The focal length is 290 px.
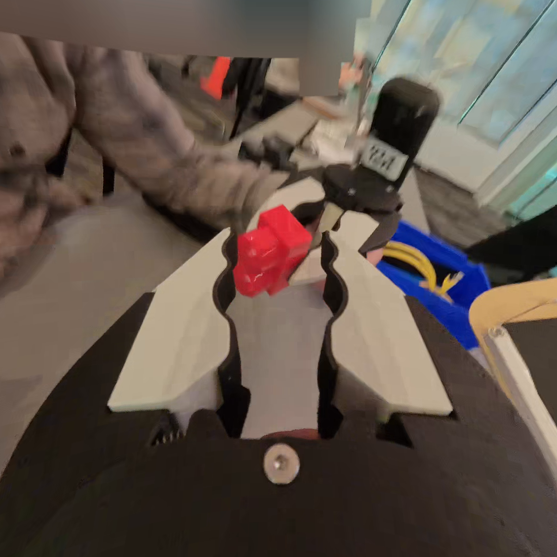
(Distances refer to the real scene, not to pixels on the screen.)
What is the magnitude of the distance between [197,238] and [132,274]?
119 millimetres

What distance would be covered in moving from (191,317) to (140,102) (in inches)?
14.29

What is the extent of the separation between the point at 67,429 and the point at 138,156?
402mm

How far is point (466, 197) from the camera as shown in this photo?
175.86 inches

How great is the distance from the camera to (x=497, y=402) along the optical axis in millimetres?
65

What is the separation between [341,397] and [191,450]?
1.45 inches

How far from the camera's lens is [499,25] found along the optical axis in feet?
11.70

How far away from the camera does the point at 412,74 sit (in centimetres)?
407.7

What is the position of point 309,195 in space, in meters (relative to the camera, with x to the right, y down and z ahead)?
(0.025, -0.069, 0.237)

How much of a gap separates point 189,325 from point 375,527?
0.06 metres

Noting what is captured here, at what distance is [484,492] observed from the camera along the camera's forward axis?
0.05 m

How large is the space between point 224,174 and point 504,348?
0.39 metres

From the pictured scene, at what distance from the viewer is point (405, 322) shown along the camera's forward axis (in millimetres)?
84

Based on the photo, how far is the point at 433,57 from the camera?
12.875ft

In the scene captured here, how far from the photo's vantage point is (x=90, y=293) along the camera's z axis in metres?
0.35

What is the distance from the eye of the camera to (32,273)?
13.15 inches

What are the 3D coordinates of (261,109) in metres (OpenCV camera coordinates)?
(-0.140, -1.353, 2.270)

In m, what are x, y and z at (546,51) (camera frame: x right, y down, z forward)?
(3.433, -2.925, 3.600)
